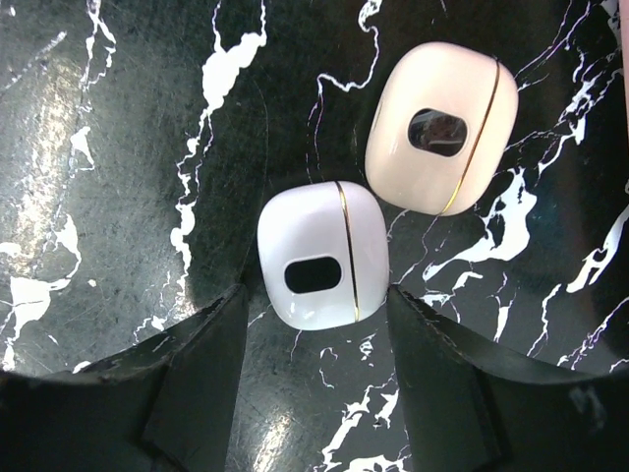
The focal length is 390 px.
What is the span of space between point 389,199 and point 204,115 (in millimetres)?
68

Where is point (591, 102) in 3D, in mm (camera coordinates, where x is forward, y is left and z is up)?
(148, -106, 53)

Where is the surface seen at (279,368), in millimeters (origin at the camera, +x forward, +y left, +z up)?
(168, 17, -56)

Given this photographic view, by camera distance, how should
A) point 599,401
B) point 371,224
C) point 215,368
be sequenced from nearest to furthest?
point 599,401 → point 215,368 → point 371,224

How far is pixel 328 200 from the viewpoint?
0.413 ft

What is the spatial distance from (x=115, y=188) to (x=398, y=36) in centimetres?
10.9

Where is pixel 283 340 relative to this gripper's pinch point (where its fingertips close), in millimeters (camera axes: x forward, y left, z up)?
(14, 13, -23)

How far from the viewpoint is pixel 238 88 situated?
12.6 centimetres

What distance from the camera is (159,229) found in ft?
0.455

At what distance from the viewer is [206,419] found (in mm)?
97

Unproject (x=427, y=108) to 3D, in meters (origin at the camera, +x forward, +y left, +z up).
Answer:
(0.116, -0.033, 0.040)

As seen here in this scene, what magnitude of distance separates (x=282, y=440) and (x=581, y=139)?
18.5 centimetres

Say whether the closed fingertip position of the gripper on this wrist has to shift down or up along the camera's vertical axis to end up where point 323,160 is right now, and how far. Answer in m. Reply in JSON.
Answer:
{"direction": "up", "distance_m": 0.048}

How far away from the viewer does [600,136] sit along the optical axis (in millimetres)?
153

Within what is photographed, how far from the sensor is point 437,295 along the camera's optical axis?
16.8 centimetres

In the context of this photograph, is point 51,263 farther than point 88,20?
Yes

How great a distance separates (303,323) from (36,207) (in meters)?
0.099

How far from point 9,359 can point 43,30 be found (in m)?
0.119

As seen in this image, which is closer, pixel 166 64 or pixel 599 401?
pixel 599 401

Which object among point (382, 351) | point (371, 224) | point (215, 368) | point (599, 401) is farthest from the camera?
point (382, 351)

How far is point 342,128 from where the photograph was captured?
13.6cm

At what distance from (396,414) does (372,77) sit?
154mm

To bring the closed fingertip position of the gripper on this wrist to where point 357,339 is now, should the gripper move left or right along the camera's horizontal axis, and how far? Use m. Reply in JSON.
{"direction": "right", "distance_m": 0.019}

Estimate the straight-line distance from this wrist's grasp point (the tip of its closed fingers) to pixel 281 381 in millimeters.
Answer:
50

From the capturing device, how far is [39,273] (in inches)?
5.40

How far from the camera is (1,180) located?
0.125 meters

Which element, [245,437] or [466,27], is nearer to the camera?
[466,27]
